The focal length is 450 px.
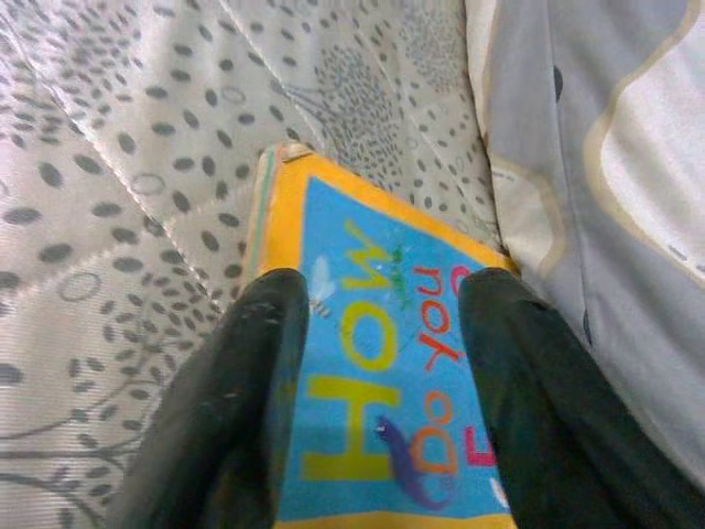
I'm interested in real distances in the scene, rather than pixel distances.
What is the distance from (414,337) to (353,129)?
4.54 inches

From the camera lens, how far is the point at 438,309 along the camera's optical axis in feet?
0.750

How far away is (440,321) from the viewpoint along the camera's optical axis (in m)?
0.226

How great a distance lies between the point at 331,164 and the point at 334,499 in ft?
0.462

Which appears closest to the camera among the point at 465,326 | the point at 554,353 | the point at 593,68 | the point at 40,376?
the point at 554,353

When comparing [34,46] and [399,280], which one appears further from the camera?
[399,280]

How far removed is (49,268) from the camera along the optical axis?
134mm

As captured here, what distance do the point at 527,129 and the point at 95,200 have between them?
24.6 centimetres

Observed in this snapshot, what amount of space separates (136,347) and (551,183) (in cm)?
23.1

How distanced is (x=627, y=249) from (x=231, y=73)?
0.665 feet

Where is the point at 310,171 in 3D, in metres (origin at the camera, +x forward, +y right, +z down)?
(0.203, -0.021, -0.042)

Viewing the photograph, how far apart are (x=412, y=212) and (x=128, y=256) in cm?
14.2

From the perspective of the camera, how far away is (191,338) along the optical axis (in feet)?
0.493

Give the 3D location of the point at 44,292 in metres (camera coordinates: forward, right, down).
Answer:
(0.130, -0.091, 0.008)

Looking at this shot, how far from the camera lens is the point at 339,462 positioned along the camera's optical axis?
0.531 feet

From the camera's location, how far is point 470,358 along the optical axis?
0.302 ft

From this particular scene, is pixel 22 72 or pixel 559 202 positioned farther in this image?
pixel 559 202

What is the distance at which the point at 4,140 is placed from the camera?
139mm

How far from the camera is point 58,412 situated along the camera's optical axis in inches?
4.83

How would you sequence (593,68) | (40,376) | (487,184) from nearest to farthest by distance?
(40,376)
(593,68)
(487,184)

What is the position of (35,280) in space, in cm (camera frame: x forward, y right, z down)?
(13.0, -9.4, 0.5)

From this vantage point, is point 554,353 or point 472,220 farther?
point 472,220

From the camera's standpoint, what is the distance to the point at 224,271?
0.548 feet
